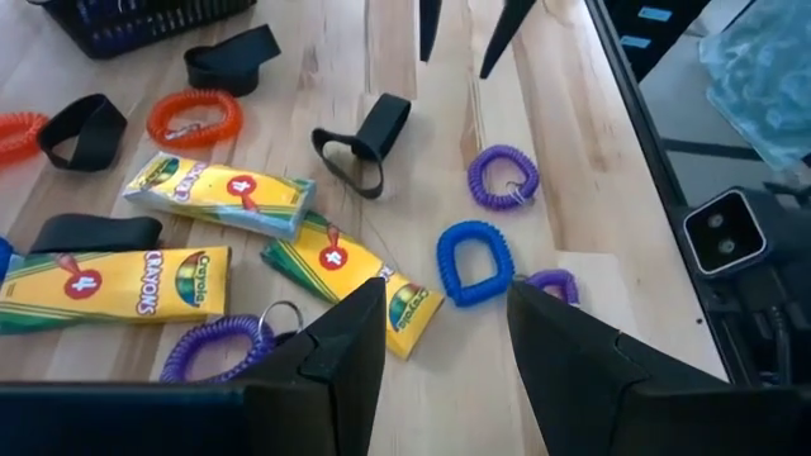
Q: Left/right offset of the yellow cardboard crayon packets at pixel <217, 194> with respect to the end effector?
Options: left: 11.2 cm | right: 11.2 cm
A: left: 11.2 cm
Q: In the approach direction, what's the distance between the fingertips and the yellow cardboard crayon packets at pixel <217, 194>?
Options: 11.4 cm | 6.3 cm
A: 11.4 cm
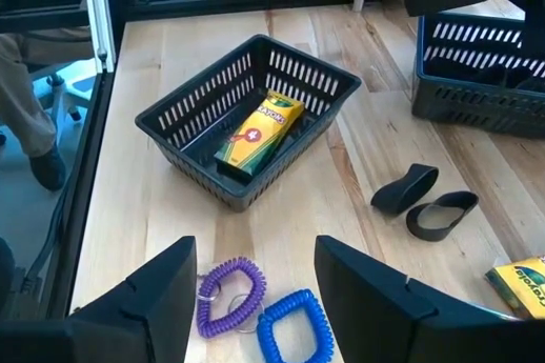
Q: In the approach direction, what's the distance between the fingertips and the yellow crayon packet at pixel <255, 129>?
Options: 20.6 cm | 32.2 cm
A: 20.6 cm
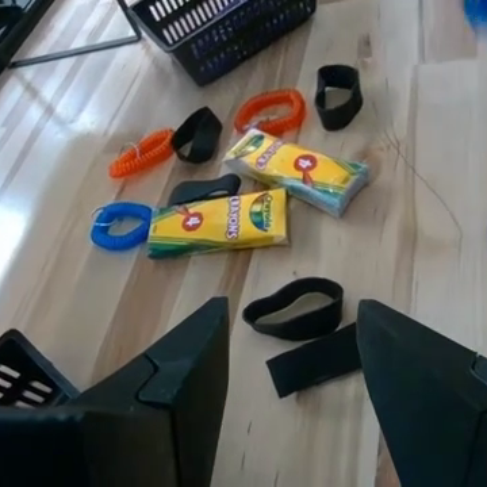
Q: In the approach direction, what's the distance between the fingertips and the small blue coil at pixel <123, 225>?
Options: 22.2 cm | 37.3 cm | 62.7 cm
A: 22.2 cm
